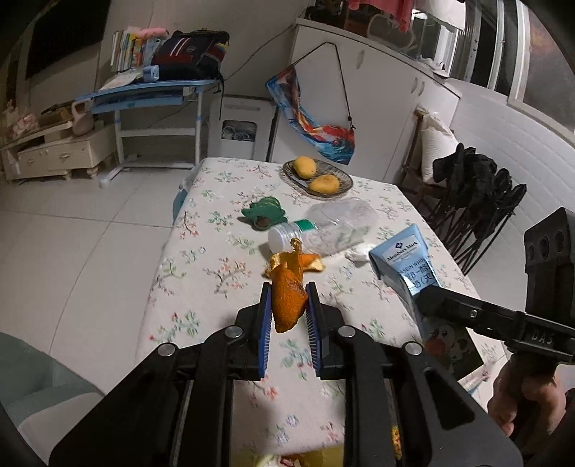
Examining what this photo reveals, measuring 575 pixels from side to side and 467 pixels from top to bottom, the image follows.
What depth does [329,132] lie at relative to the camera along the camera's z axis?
1.127 m

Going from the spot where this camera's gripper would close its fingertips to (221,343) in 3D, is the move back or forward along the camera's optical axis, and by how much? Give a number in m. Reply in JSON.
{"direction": "back", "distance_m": 0.060}

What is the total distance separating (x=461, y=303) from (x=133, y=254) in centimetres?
94.5

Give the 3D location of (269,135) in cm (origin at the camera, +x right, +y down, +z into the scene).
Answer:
(-9.5, -56.5, 118.8)

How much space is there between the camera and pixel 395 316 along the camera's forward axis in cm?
23.7

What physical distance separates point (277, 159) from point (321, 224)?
1096mm

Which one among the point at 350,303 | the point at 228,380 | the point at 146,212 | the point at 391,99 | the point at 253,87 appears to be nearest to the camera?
the point at 228,380

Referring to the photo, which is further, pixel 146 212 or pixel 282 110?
pixel 282 110

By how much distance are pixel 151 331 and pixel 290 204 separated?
28.7cm

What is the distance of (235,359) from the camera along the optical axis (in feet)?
0.216

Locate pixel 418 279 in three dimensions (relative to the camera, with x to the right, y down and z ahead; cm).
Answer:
(8.6, 3.0, 12.3)

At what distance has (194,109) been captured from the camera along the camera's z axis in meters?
1.135

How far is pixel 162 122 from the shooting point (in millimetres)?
1154

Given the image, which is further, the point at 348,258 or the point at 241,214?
the point at 241,214

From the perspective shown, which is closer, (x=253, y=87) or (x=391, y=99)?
(x=391, y=99)

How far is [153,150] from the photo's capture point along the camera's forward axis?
51.10 inches

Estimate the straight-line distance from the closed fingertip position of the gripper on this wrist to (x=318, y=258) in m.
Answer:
0.159

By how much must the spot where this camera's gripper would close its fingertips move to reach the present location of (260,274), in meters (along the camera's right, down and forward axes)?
(-0.029, 0.014, 0.122)

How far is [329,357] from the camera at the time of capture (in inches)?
2.65

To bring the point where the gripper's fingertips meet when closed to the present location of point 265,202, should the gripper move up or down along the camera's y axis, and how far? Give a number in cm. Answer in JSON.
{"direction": "up", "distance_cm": 8.1}

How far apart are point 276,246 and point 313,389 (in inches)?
6.36

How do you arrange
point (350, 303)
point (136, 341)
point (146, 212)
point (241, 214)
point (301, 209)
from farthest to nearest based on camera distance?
point (146, 212), point (136, 341), point (301, 209), point (241, 214), point (350, 303)

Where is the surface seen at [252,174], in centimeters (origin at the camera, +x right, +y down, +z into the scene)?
(-6.7, -11.8, 42.9)

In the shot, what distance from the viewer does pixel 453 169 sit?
85.0 centimetres

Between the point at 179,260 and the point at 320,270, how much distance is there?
0.571 feet

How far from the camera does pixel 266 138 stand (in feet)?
3.883

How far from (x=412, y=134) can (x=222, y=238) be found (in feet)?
4.763
